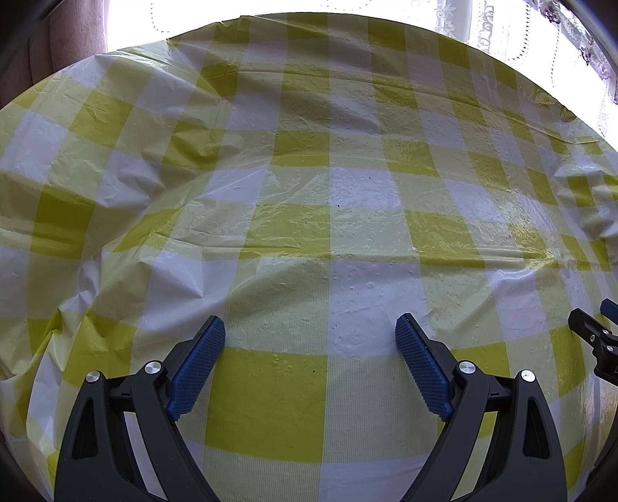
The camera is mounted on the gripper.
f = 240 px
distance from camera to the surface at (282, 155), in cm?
22.3 cm, roughly.

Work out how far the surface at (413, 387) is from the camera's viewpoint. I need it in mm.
I'd estimate 99 mm.

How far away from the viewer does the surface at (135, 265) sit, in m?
The depth is 0.124 m.

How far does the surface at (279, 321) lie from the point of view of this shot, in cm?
I'd estimate 12.3 cm.

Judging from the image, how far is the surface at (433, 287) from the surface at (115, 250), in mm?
The distance is about 227 mm.

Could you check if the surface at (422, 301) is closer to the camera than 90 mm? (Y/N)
N

